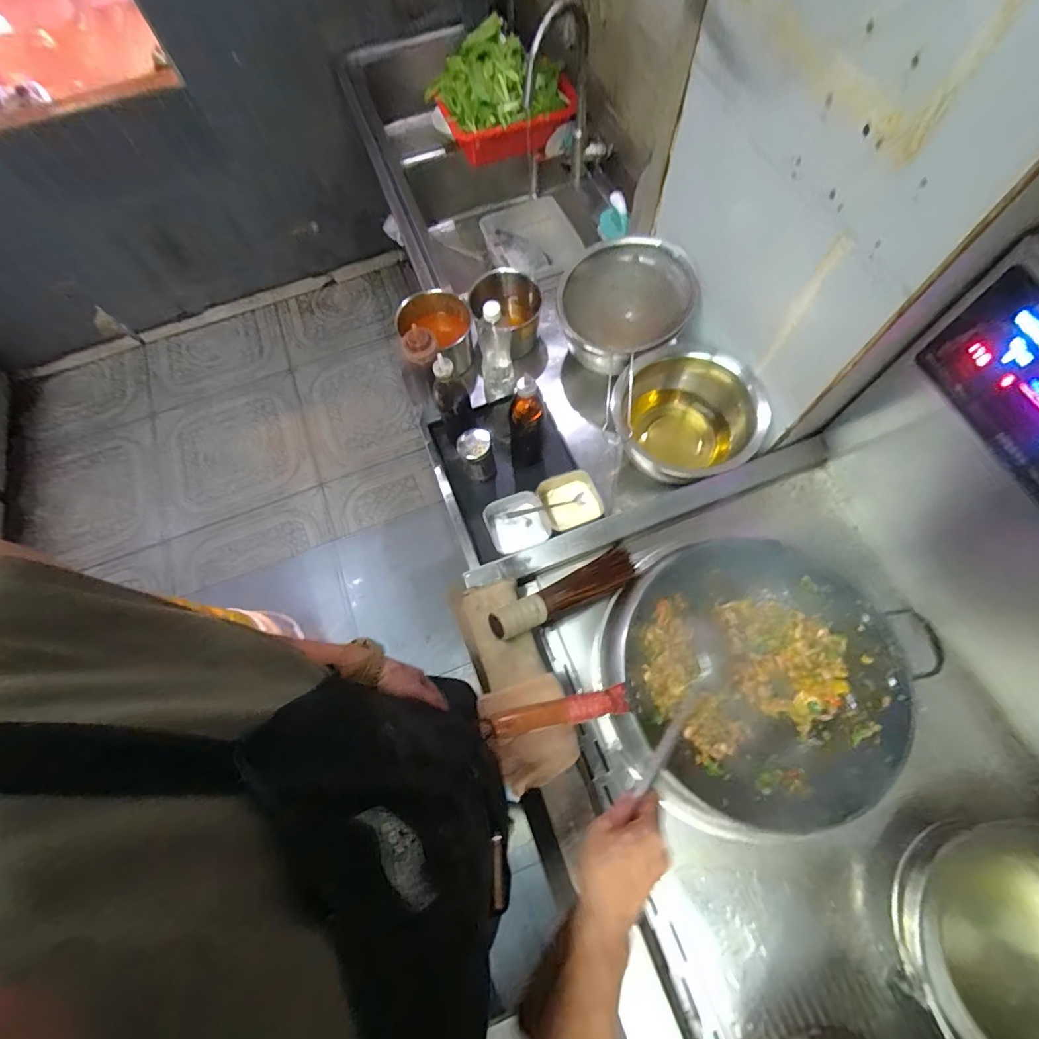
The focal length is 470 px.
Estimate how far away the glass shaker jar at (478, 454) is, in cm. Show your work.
Edges: (472, 427), (481, 482)
True size across the view ~ 10.6 cm
Size in the image = sqrt((481 - 472)**2 + (482 - 427)**2) = 56 px
Depth = focal length * true size / size in the image = 470 * 10.6 / 56 = 89.0 cm
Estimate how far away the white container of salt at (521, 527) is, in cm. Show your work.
Edges: (489, 533), (545, 512)
True size across the view ~ 11.5 cm
Size in the image = sqrt((545 - 489)**2 + (533 - 512)**2) = 60 px
Depth = focal length * true size / size in the image = 470 * 11.5 / 60 = 90.1 cm
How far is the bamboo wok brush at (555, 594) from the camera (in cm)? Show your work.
Edges: (493, 634), (632, 560)
True size across the view ~ 26.0 cm
Size in the image = sqrt((632 - 493)**2 + (634 - 560)**2) = 157 px
Depth = focal length * true size / size in the image = 470 * 26.0 / 157 = 77.8 cm
